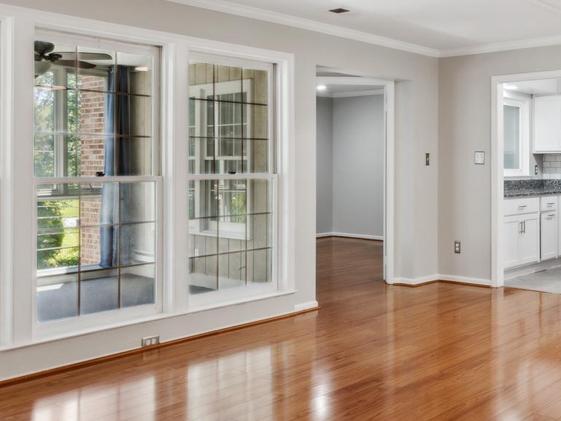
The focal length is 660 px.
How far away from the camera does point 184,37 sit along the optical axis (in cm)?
515

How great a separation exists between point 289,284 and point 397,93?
8.54ft

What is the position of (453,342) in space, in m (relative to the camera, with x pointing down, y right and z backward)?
(0.99, 1.32, -4.91)

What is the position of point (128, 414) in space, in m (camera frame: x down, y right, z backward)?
(1.07, -0.76, -3.83)

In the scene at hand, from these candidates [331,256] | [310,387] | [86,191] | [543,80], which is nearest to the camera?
[310,387]

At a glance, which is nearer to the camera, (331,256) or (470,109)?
(470,109)

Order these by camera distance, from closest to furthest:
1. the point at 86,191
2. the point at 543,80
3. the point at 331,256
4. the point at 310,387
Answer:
the point at 310,387
the point at 86,191
the point at 543,80
the point at 331,256

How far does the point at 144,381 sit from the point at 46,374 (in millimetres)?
670

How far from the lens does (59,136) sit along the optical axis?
469 cm

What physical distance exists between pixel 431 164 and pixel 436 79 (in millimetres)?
994

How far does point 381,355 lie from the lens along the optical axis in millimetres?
4672

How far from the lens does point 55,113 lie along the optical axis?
15.3 feet

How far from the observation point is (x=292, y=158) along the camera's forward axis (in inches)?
235

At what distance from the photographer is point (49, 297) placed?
15.6 feet

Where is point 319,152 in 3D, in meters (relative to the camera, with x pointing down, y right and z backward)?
(-1.05, 0.76, -11.80)

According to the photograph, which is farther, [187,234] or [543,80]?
[543,80]

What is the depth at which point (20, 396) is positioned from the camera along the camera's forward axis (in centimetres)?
425

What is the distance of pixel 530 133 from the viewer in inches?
331

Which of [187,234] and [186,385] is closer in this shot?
[186,385]

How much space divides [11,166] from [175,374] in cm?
163

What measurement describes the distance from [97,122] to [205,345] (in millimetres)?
1795

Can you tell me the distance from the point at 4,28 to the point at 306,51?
2531 mm

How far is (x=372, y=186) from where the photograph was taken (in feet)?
37.0
